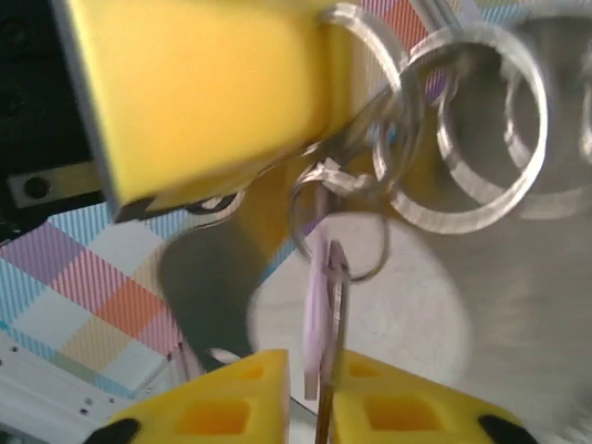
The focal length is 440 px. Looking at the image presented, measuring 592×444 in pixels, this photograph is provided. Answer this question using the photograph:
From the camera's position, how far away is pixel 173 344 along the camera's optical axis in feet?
2.69

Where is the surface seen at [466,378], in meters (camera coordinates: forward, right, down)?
(0.420, 0.164, 0.150)

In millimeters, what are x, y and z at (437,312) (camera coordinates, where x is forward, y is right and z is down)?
(489, 159, 102)

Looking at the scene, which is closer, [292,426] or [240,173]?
[240,173]

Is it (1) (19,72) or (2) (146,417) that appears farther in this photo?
(1) (19,72)

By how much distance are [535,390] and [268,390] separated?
38.4cm

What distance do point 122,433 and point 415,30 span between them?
86.6cm

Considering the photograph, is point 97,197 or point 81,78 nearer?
point 81,78

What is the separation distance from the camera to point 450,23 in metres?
0.79

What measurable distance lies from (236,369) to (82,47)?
0.195ft

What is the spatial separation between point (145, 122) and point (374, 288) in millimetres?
542

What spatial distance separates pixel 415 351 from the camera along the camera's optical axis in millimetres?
476

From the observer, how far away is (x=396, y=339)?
0.50m

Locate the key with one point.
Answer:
(318, 311)

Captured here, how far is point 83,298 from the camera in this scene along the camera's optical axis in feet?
2.38

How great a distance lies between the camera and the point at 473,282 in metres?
0.48

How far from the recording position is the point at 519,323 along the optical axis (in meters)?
0.42

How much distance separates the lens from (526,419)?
36.4 cm
